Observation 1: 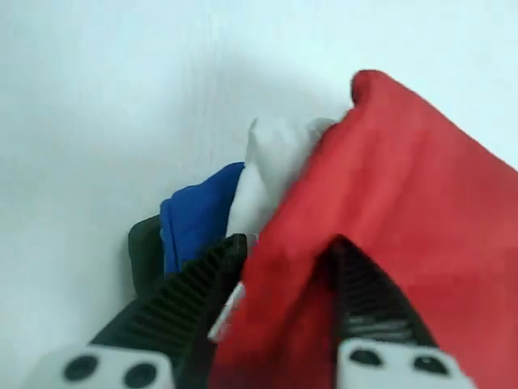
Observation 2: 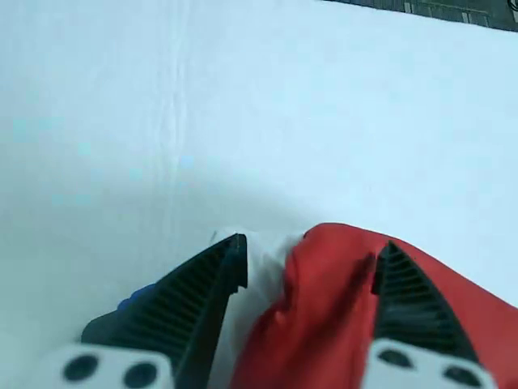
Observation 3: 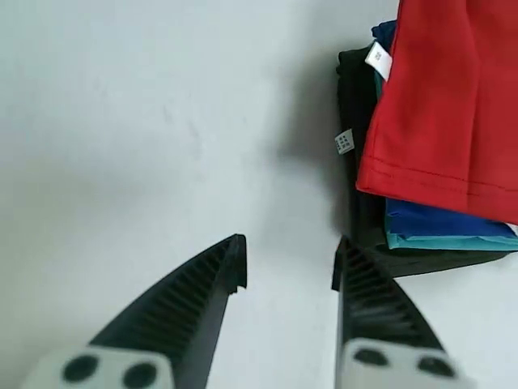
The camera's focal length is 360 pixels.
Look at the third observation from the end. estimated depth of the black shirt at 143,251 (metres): 0.175
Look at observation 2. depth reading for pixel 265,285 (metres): 0.199
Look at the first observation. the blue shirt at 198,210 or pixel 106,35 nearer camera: blue shirt at 198,210
